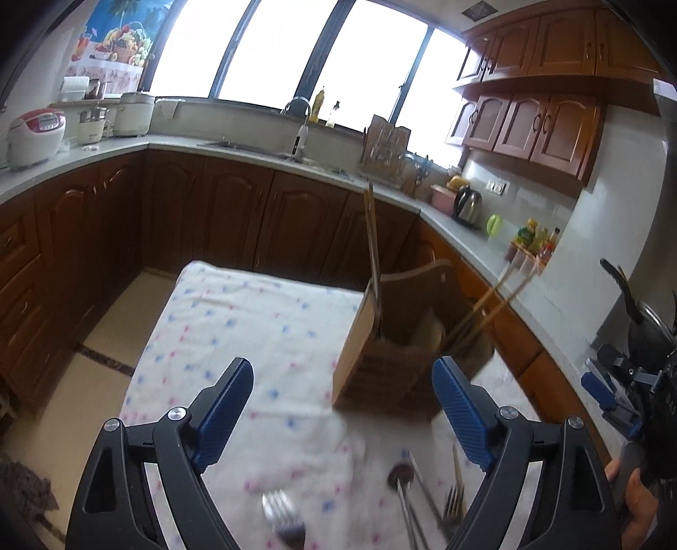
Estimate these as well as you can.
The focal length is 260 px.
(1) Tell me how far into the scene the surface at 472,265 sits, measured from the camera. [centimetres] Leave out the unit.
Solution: 77.4
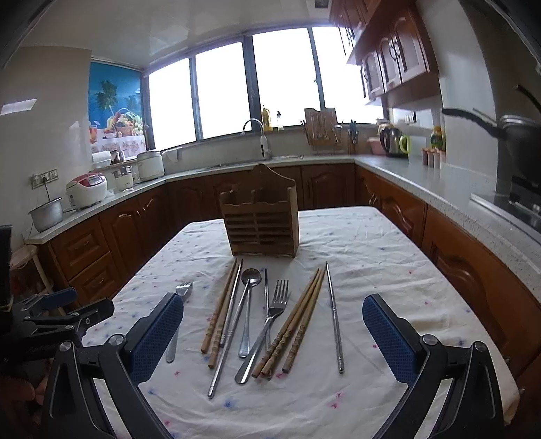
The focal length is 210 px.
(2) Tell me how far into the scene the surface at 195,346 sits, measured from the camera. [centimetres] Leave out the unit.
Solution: 23.4
